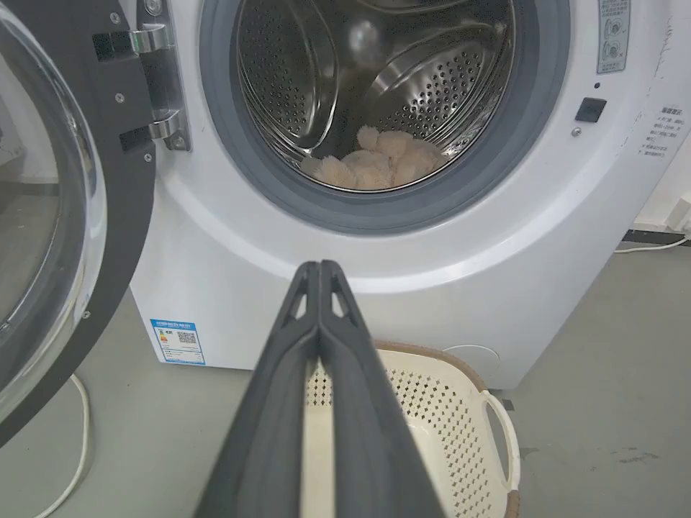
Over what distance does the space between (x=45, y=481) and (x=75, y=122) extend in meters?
0.542

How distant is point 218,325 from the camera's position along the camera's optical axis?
0.517 metres

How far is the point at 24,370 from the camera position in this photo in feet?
0.659

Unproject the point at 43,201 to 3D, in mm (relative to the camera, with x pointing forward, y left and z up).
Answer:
(243, 224, 42)

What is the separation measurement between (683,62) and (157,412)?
0.769 m

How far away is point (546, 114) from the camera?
342mm

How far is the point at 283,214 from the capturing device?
1.378 feet

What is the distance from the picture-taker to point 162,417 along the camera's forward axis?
0.545m

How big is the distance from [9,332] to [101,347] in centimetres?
44.2

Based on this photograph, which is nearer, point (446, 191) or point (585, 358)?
point (446, 191)

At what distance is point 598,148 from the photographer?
1.175 feet

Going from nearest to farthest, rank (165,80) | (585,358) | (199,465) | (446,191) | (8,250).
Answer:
(8,250)
(165,80)
(446,191)
(199,465)
(585,358)

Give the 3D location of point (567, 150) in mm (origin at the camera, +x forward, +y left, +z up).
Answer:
(364, -228, 112)

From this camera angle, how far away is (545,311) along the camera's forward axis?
1.585 ft

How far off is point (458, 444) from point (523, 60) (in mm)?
480

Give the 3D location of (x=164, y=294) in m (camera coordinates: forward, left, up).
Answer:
(0.480, 0.255, -0.050)

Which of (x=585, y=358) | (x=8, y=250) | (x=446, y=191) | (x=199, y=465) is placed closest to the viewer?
(x=8, y=250)

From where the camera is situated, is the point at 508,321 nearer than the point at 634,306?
Yes

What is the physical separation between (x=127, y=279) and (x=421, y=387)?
16.57 inches

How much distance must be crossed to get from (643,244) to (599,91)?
0.968 metres

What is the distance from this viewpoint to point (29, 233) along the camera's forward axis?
251 mm

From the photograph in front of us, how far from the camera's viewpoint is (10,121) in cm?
19.4

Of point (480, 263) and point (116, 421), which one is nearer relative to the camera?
point (480, 263)
